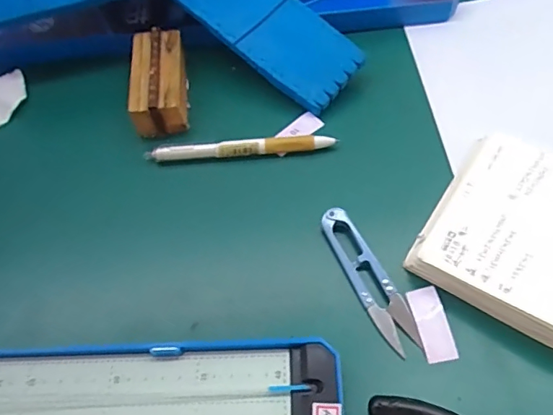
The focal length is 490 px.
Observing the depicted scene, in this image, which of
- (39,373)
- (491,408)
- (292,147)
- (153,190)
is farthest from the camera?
(153,190)

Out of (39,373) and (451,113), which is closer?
(39,373)

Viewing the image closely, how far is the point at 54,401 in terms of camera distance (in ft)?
0.949

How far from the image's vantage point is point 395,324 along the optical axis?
0.298m

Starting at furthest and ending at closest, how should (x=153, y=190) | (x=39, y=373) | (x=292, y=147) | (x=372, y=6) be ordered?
(x=153, y=190)
(x=372, y=6)
(x=292, y=147)
(x=39, y=373)

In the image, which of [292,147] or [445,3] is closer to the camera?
[292,147]

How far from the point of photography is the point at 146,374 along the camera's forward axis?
28.8cm

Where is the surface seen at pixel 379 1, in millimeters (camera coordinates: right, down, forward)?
(89, -177, 425)

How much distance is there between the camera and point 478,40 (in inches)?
17.07

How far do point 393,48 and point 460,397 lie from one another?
28.7 centimetres

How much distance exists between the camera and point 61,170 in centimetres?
58.1

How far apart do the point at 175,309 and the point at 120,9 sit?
66.4 centimetres

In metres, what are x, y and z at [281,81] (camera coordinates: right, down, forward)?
(0.004, -0.100, 0.389)

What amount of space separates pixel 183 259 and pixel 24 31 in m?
0.527

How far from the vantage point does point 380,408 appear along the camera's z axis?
262mm

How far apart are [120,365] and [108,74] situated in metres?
0.349

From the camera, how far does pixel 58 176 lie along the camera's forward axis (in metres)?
0.589

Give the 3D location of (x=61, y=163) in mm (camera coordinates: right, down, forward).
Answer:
(-248, -51, 567)

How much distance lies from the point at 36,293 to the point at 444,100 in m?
0.673

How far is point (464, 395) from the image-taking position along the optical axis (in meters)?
0.272

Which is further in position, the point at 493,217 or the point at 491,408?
the point at 493,217

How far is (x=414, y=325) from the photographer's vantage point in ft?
0.973

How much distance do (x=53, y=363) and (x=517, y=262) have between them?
28.6 centimetres
